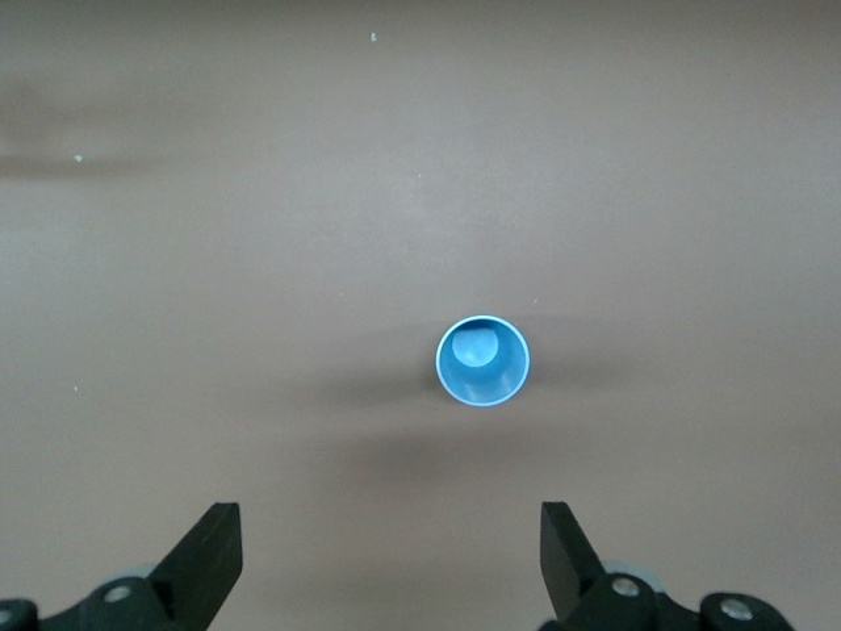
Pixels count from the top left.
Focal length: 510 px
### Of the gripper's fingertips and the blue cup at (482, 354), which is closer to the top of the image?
The blue cup at (482, 354) is closer to the top edge than the gripper's fingertips.

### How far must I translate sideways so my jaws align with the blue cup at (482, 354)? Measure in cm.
Roughly 7.0 cm to the right.

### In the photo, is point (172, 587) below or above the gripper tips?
In the photo, point (172, 587) is below the gripper tips.

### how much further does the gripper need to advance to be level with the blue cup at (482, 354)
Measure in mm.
About 367 mm along the axis.

